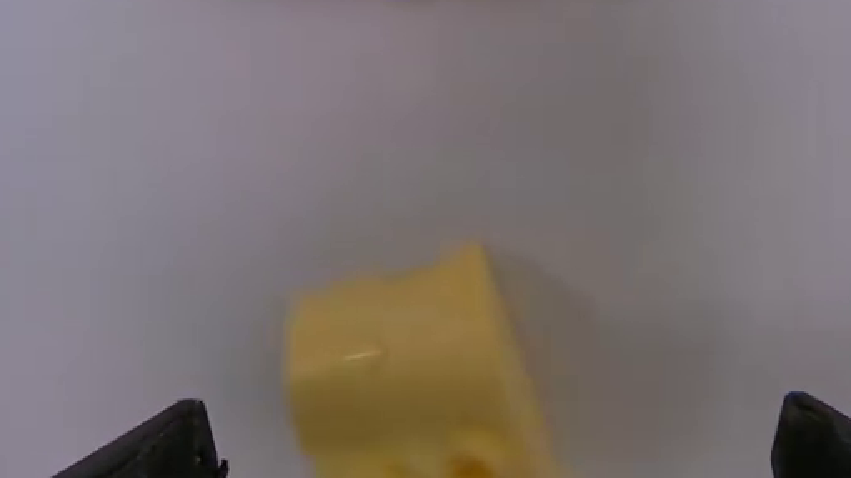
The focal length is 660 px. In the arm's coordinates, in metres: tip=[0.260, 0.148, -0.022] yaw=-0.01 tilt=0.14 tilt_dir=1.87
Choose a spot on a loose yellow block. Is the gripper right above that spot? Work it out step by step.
Loose yellow block: pixel (408, 372)
Going straight down, the gripper lands at: (496, 435)
Error right in the image ≈ -0.011 m
Error up in the image ≈ 0.014 m
Image right, in the arm's axes = (cos(yaw), sin(yaw)) = (cos(-0.01), sin(-0.01)) = (1.000, -0.010)
Image up, in the arm's axes = (-sin(yaw), cos(yaw)) = (0.010, 1.000)
Move = error right × image right + error up × image up = -0.011 × (1.000, -0.010) + 0.014 × (0.010, 1.000) = (-0.011, 0.014) m
Goal = tip + move = (0.260, 0.148) + (-0.011, 0.014) = (0.249, 0.162) m
Distance to move = √((-0.011)² + 0.014²) = 0.018 m
Lined up (within 0.02 m)? 0.018 < 0.02, so yes
